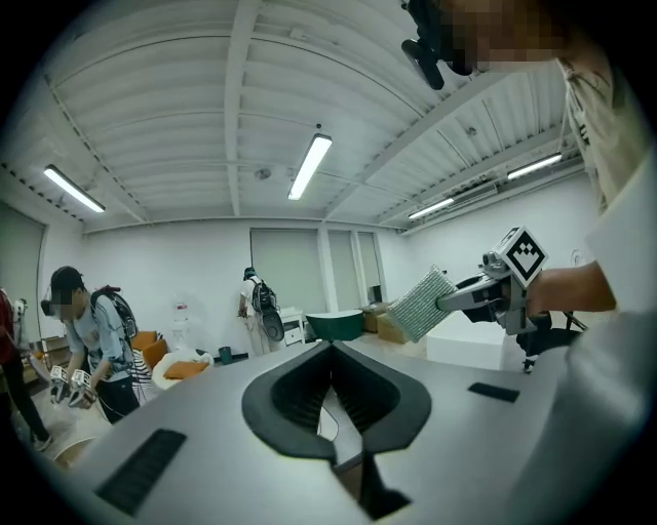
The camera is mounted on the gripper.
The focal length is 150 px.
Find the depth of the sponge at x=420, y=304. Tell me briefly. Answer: The range from the camera to the sponge at x=420, y=304 is 0.8 feet.
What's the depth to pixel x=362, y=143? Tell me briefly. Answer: The camera is separated from pixel x=362, y=143 by 5.5 feet.
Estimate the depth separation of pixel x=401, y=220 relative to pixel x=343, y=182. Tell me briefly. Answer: The additional distance from the camera to pixel x=401, y=220, beyond pixel x=343, y=182, is 6.8 feet.
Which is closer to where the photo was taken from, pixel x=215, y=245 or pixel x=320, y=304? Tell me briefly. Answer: The nearer to the camera, of pixel x=215, y=245 and pixel x=320, y=304, is pixel x=215, y=245.
